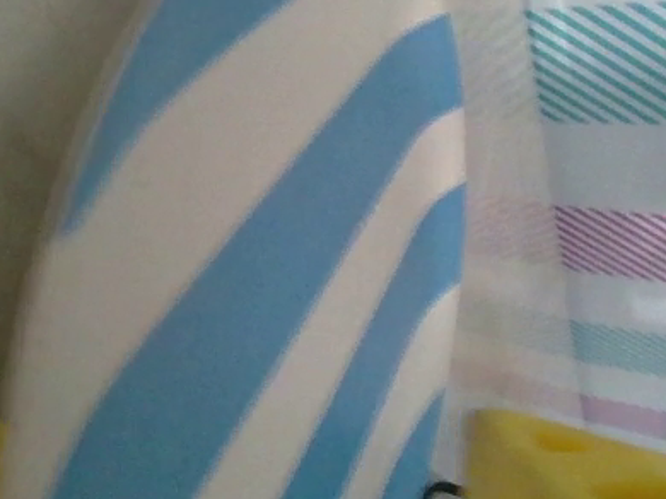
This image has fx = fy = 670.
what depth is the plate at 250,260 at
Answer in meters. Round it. 0.13
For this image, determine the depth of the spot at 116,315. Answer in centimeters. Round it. 10
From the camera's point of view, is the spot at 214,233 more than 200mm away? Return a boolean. False
